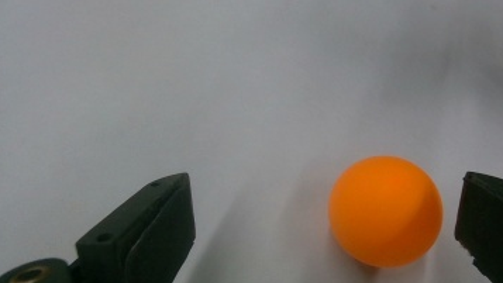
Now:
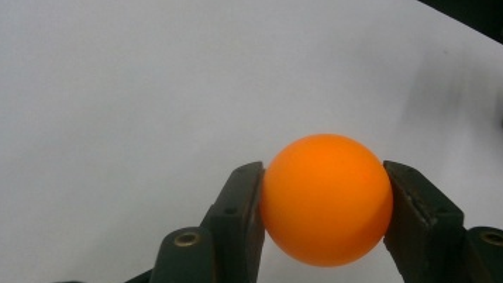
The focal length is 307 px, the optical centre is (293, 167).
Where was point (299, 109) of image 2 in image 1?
[229, 97]
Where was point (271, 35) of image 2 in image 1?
[199, 13]
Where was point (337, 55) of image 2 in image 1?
[287, 26]
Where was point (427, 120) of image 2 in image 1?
[413, 90]
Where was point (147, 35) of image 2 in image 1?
[28, 30]
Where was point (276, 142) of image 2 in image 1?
[191, 145]
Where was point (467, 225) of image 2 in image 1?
hidden
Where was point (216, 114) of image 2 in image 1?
[107, 118]
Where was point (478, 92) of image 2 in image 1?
[480, 48]
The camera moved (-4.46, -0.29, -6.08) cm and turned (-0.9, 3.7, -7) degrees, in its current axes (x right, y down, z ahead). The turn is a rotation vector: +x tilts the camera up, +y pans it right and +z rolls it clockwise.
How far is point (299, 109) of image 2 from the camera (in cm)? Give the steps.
Match in image 1: (229, 97)
Lens distortion: small
With the camera's turn undone = (229, 97) rotated by (0.9, -3.7, 7) degrees = (217, 82)
Disparity in x = 217 − 299 = -82 px
Pixels from centre = 217 − 293 = -76 px
Depth = (focal length × move right − pixels from centre × move ahead) ÷ disparity = (307 × (-4.46) − (-76) × (-6.08)) ÷ (-82) = (-1369.22 − 462.08) ÷ (-82) = -1831.3 ÷ (-82) = 22.3 cm
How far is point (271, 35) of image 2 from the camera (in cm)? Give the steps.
Match in image 1: (199, 13)
Lens distortion: small
With the camera's turn undone = (199, 13) rotated by (0.9, -3.7, 7) degrees = (197, -8)
Disparity in x = 197 − 271 = -74 px
Pixels from centre = 197 − 293 = -96 px
Depth = (focal length × move right − pixels from centre × move ahead) ÷ disparity = (307 × (-4.46) − (-96) × (-6.08)) ÷ (-74) = (-1369.22 − 583.68) ÷ (-74) = -1952.9 ÷ (-74) = 26.4 cm
